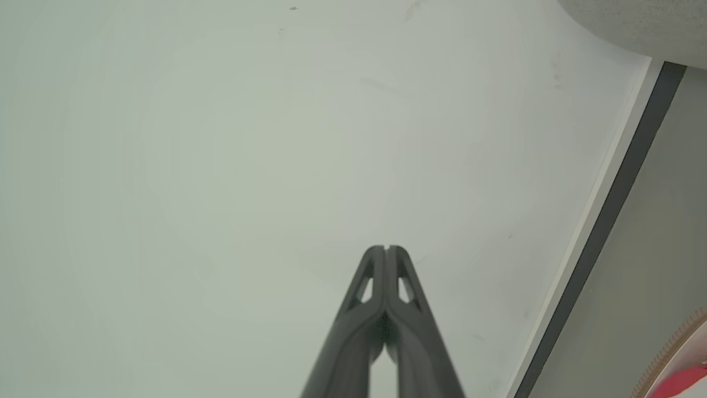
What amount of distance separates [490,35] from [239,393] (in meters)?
0.927

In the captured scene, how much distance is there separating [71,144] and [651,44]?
29.31 inches

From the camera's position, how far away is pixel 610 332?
595 mm

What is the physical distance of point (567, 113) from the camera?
54.1 centimetres

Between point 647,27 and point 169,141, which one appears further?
point 169,141

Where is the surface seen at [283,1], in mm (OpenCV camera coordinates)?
(-90, -256, 492)

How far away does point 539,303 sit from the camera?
2.355 feet

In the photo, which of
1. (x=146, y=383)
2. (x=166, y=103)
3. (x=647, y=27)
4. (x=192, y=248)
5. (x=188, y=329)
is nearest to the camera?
(x=647, y=27)

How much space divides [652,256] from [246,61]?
704 millimetres

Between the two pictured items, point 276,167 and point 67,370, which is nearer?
point 276,167

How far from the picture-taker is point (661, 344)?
0.481m

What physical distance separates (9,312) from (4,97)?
465mm

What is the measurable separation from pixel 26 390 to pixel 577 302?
4.305 ft

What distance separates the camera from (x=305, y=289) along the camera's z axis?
70.6 centimetres

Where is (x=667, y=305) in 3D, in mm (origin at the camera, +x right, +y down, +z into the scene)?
(494, 165, 483)

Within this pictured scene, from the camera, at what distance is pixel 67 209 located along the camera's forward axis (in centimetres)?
63.4

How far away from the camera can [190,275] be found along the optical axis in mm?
697

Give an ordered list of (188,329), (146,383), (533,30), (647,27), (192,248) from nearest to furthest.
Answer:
(647,27)
(533,30)
(192,248)
(188,329)
(146,383)

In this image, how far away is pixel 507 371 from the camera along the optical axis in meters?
0.819

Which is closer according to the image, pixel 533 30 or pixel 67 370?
pixel 533 30

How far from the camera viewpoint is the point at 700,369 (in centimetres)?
29.5

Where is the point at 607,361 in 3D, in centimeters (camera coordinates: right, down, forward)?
(48.5, 30.9, 59.3)

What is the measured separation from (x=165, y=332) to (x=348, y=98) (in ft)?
2.054
